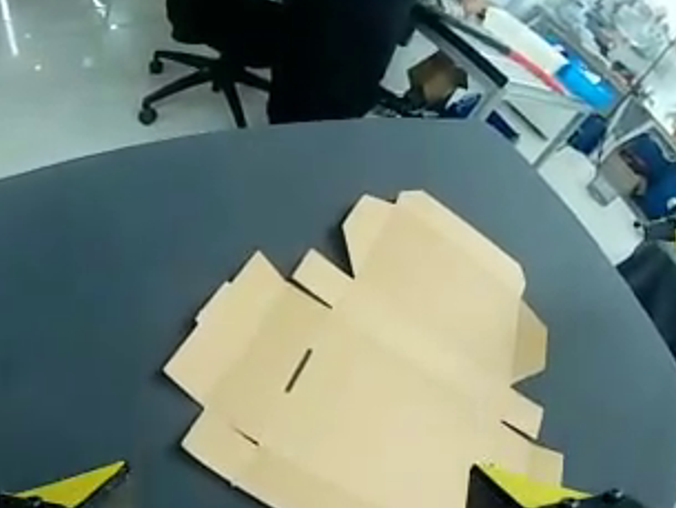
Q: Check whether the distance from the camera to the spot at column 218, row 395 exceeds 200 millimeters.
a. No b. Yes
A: b
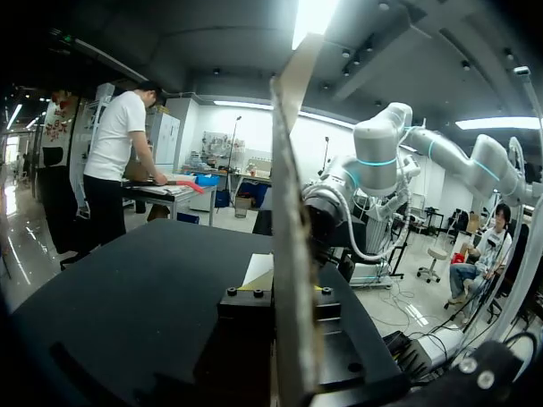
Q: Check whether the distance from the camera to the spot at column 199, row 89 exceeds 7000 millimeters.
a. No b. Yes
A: a
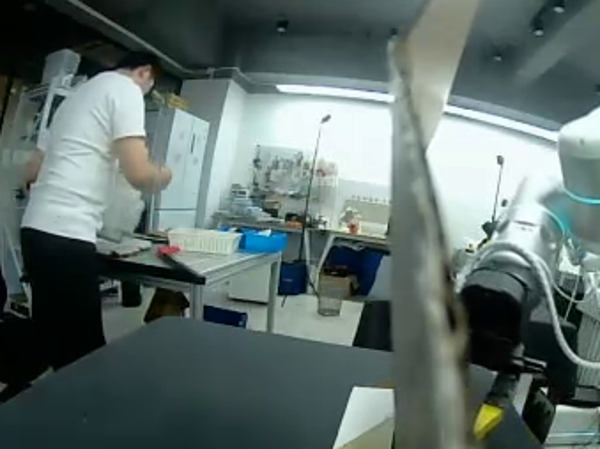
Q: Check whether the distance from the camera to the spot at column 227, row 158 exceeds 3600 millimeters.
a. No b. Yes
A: b
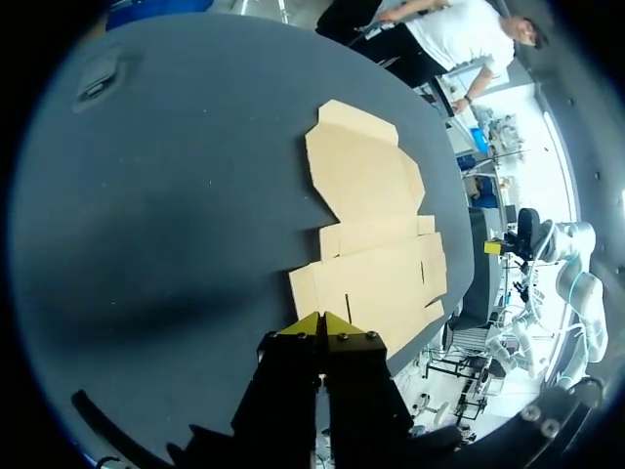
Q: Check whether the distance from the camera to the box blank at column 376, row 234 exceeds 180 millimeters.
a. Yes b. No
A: a
